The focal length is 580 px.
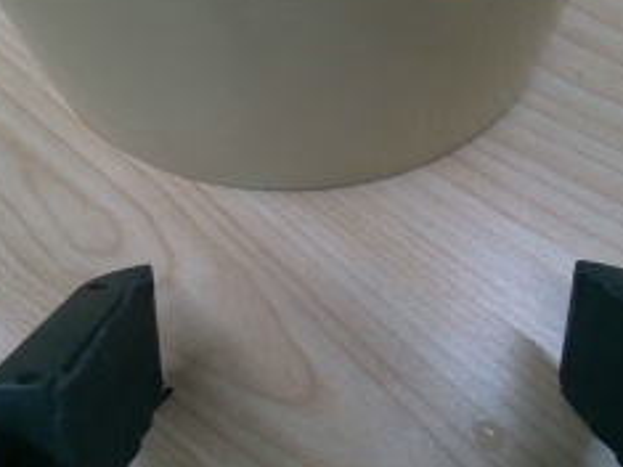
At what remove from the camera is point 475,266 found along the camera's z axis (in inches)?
4.56

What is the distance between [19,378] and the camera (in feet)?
0.189

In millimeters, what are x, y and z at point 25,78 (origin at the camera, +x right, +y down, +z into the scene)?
(-71, -38, 144)

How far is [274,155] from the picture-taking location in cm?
11.5

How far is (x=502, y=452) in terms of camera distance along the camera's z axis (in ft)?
0.317

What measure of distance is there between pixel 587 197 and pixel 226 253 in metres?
0.078

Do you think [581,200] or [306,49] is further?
[581,200]

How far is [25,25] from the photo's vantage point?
111 mm

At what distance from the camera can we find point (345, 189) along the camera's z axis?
126 mm

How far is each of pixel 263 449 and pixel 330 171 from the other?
2.21 inches

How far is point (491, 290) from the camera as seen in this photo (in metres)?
0.113

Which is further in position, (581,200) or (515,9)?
(581,200)

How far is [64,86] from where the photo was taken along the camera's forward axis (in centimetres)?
12.4

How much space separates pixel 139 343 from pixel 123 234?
1.84 inches

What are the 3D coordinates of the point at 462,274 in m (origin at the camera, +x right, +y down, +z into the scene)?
(0.030, 0.008, 0.115)

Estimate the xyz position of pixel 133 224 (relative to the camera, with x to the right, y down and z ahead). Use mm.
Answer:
(-37, -2, 121)

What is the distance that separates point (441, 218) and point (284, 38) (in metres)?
0.052

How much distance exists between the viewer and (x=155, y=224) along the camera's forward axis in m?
0.121

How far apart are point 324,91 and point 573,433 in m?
0.073

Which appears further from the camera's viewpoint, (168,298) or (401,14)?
(168,298)

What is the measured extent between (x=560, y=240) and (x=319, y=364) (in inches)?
2.23
